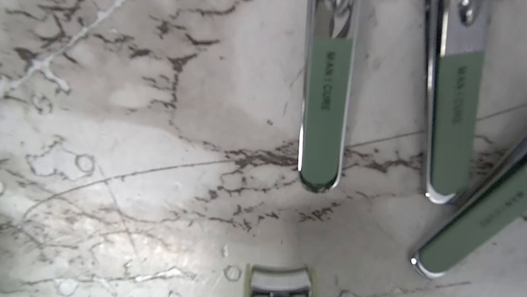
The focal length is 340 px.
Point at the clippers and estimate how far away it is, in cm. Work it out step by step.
Pixel: (324, 76)
Endpoints: (304, 52), (355, 56)
Size in pixels = √((355 − 304)² + (56 − 52)²) = 51 px
Actual size ≈ 1.2 cm
Distance = focal length × actual size ÷ size in pixels = 340 × 1.2 ÷ 51 = 8.0 cm
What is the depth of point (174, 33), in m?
0.09
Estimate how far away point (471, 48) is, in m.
0.08
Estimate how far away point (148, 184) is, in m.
0.10
